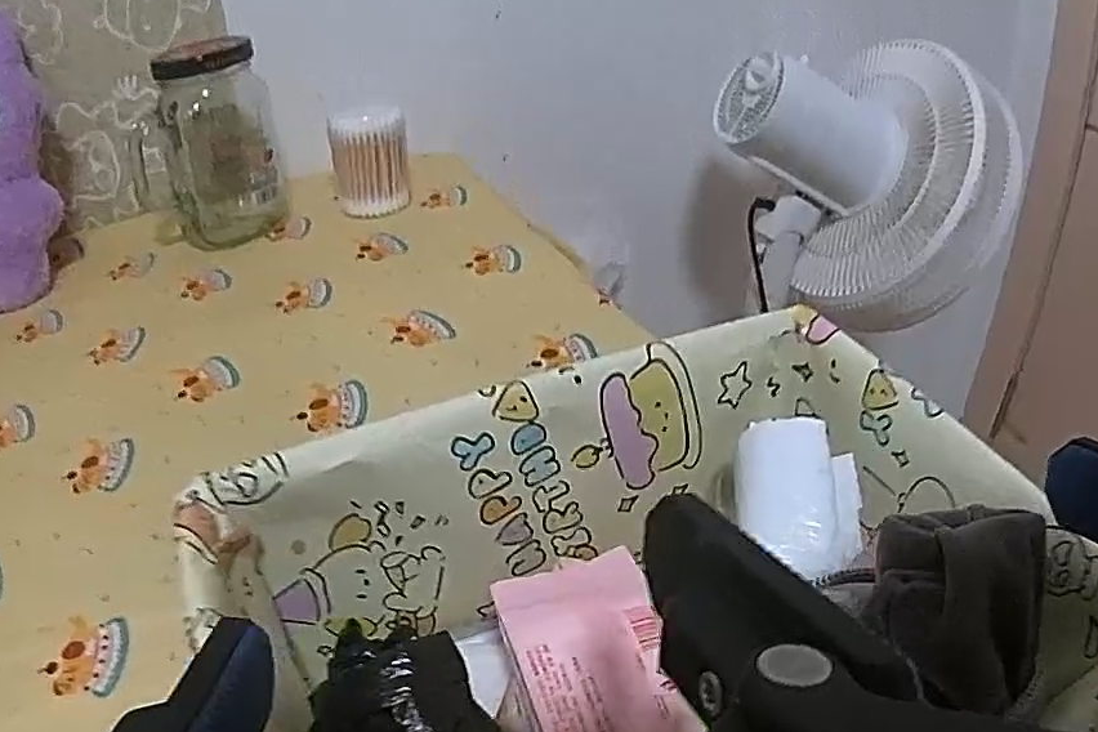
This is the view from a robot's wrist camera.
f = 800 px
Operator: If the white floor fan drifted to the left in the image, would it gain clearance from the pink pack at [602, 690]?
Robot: no
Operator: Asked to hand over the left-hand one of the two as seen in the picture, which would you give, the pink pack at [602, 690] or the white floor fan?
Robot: the pink pack
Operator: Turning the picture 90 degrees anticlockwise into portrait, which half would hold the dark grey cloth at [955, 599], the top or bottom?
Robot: top
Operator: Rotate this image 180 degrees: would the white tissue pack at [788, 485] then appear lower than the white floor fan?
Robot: no
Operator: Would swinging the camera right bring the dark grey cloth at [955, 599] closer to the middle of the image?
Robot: yes
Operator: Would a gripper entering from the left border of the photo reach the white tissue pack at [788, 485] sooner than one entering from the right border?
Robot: no
